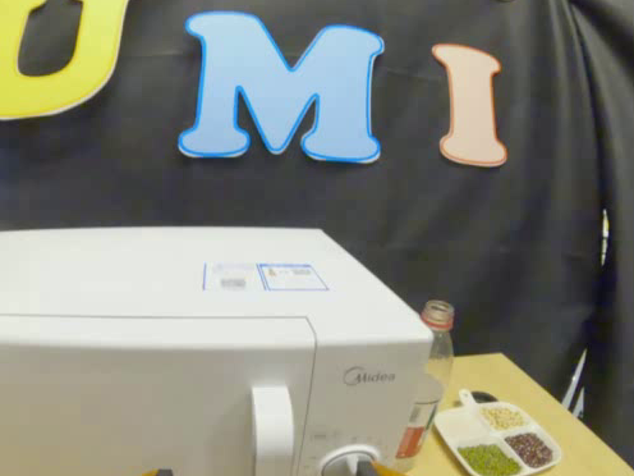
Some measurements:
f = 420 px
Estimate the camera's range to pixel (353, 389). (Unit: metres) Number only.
0.229
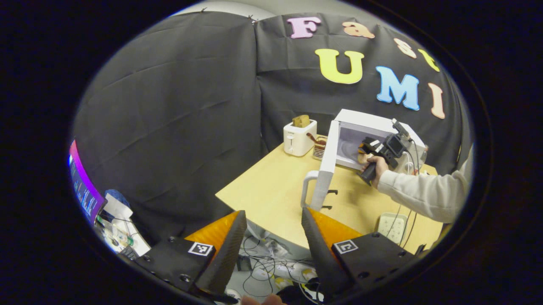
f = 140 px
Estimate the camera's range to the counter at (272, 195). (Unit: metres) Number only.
0.513
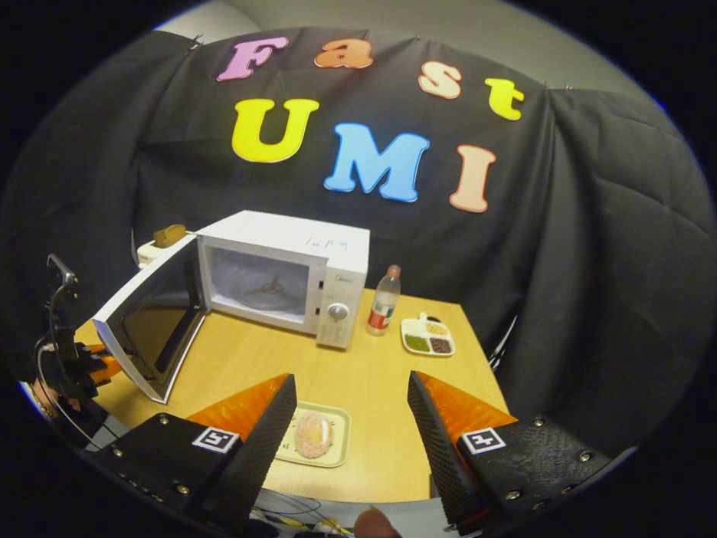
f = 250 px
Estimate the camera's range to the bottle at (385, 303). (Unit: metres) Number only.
0.606
